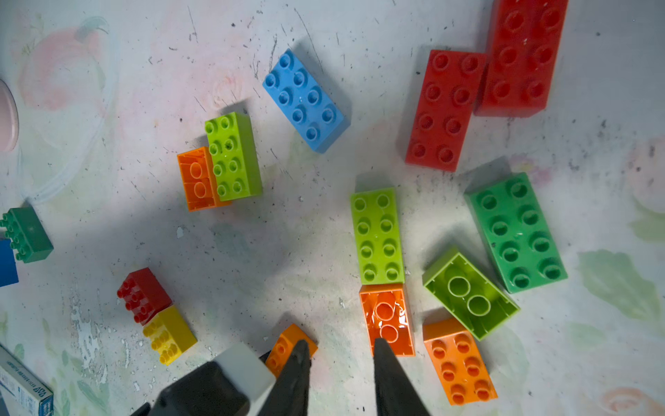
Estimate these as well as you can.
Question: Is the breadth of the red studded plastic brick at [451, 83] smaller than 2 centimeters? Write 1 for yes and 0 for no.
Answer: 0

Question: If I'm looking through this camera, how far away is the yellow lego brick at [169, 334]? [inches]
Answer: 9.8

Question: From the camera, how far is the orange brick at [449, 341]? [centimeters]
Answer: 16.1

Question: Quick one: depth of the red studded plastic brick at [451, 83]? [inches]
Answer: 5.5

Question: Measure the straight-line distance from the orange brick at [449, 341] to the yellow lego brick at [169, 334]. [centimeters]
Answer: 27.2

